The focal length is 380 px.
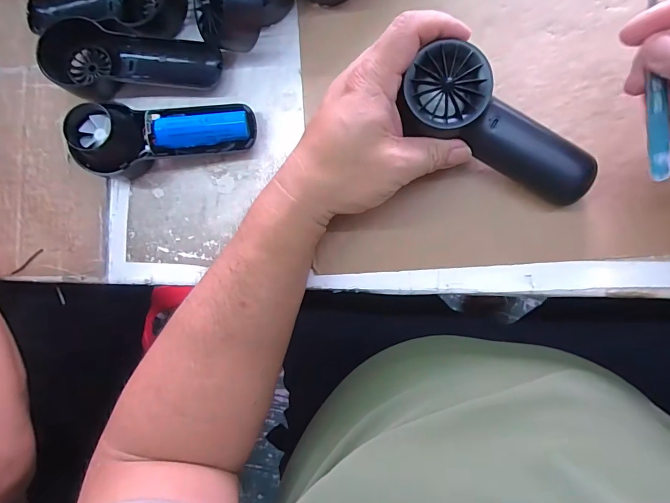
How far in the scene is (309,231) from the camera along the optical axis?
0.266 metres

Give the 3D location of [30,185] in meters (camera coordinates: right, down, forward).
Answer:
(-0.287, -0.062, 0.358)

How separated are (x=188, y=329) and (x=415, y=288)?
171 millimetres

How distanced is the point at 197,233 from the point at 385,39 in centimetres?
21.5

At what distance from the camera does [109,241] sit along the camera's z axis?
1.136 ft

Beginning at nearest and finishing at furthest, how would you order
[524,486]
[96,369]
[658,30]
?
1. [524,486]
2. [658,30]
3. [96,369]

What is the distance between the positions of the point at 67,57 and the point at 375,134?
305 millimetres

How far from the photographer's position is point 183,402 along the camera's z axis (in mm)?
253

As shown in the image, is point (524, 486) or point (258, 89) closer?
point (524, 486)

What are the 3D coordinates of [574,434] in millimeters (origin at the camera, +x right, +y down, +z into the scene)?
(143, 109, 228)

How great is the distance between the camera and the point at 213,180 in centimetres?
33.3

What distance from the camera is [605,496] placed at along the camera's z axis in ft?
0.636

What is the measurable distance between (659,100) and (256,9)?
28.1cm

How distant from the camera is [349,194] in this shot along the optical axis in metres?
0.253

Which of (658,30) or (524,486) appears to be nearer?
(524,486)

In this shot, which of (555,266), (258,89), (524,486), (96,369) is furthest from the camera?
(96,369)

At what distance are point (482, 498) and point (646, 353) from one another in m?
0.398

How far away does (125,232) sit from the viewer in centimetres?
34.3

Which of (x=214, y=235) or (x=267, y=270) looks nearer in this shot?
(x=267, y=270)

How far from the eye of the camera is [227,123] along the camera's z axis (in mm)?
306

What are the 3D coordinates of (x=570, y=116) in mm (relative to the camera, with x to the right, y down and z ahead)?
(179, -103, 291)

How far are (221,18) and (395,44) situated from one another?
0.148 m

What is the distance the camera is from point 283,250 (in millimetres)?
258
